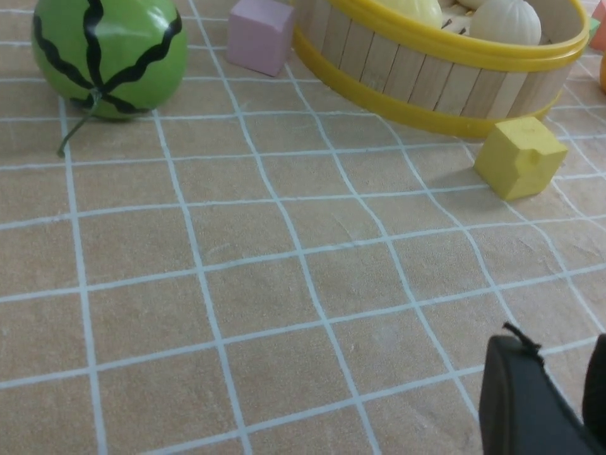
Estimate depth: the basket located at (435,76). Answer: 346 mm
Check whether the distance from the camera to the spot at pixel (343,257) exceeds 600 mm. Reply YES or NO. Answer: NO
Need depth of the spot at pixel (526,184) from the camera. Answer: 332 mm
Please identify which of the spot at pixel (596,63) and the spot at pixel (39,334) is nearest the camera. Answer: the spot at pixel (39,334)
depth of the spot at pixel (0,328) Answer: 219 mm
